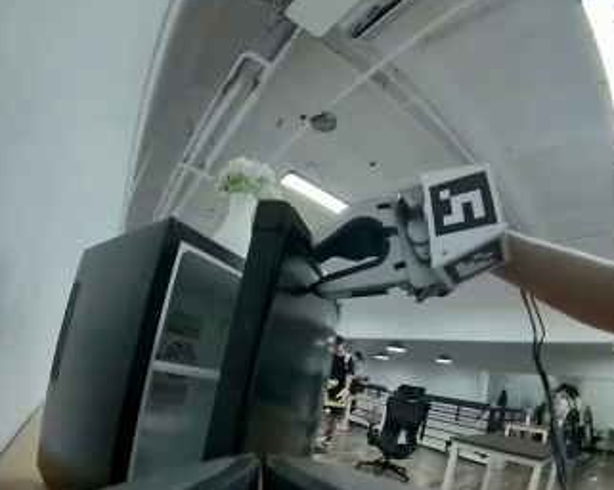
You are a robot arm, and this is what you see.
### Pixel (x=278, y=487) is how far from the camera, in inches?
It's roughly 3 in from the lens.

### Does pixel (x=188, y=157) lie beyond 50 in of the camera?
yes

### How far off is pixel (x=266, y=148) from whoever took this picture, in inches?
148 in, roughly.

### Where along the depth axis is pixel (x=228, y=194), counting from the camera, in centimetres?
Maybe 66 cm.

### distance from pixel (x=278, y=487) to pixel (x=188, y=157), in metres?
Roughly 3.00 m in a straight line.

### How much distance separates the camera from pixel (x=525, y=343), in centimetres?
Depth: 468 cm.

